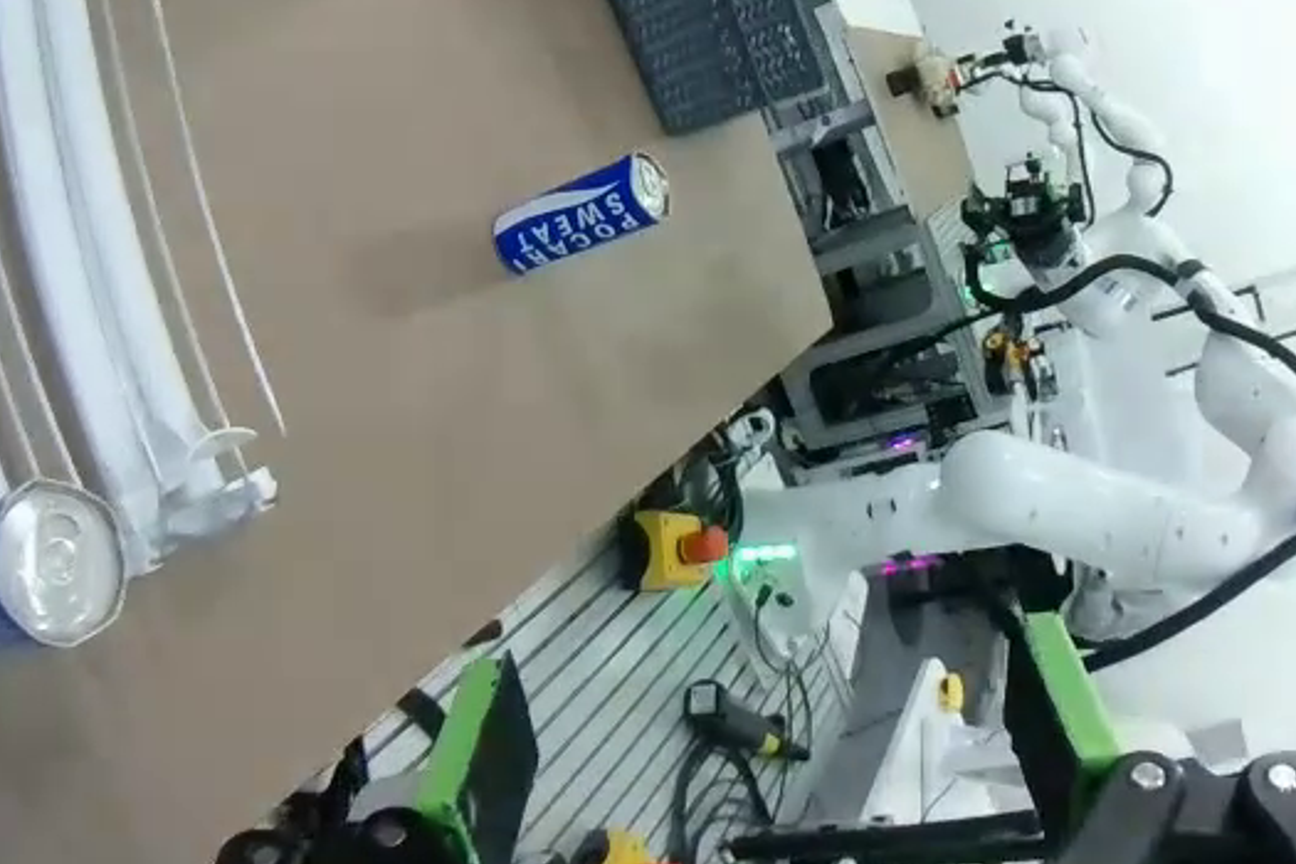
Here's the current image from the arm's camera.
Input: From this photo, how wide is the lone can @ (581, 216)?
Output: 0.048 meters
Input: Quick one: the lone can @ (581, 216) or the dispenser can @ (40, 569), which is farther out from the camera?
Output: the lone can
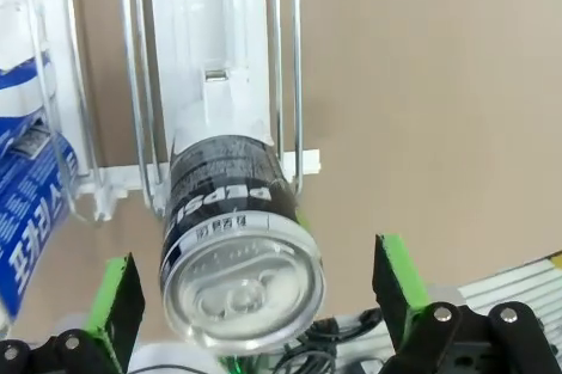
Input: From this photo, how wide is the black Pepsi can @ (226, 206)?
Output: 0.050 meters
